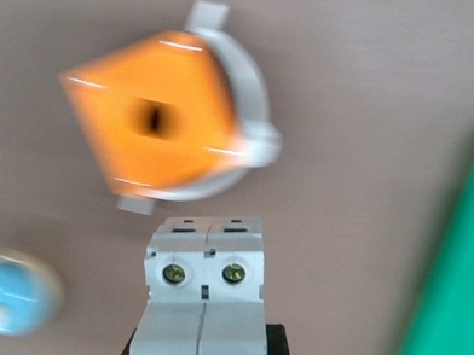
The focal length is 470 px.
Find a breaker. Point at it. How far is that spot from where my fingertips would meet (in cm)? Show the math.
Where the fingertips would meet: pixel (207, 349), depth ≈ 16.4 cm
Breaker: pixel (200, 345), depth ≈ 12.8 cm
Ahead = object depth - fingertip depth = 12.8 - 16.4 = -3.6 cm
Right of the fingertips ≈ 0.0 cm
Down from the fingertips ≈ -1.4 cm
Distance = sqrt(ahead^2 + right^2 + down^2) = sqrt((-3.6)^2 + 0.0^2 + (-1.4)^2) = 3.9 cm
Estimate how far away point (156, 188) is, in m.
0.291
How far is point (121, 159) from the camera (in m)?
0.284
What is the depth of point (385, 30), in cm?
30.3
